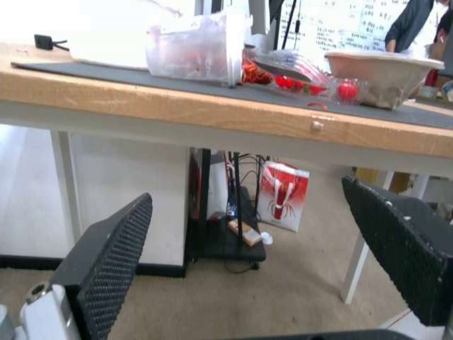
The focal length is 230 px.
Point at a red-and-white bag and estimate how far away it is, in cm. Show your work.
Position in the image: (283, 183)
Opposite edges: (259, 191), (304, 200)
Span in the image = √((304 − 259)² + (200 − 191)²) = 46 px
True span ≈ 28.6 cm
Distance from the camera = focal length × true span ÷ span in the image = 230 × 28.6 ÷ 46 = 143.0 cm
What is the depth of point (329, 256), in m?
1.36
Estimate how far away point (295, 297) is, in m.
1.08
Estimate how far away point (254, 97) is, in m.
0.29
